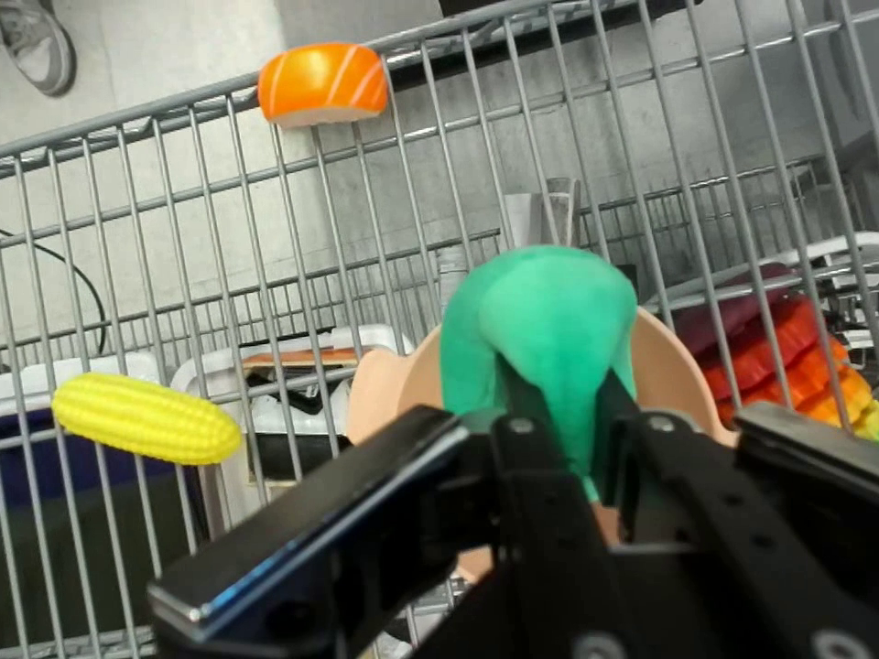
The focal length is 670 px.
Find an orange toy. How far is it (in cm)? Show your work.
Pixel: (320, 83)
Edges: (257, 90), (385, 77)
Span in the image = √((385 − 257)² + (90 − 77)²) = 129 px
Physical span ≈ 5.7 cm
Depth = focal length × physical span / span in the image = 670 × 5.7 / 129 = 29.6 cm
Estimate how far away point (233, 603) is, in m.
0.082
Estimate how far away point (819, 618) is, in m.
0.073
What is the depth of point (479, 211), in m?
1.038
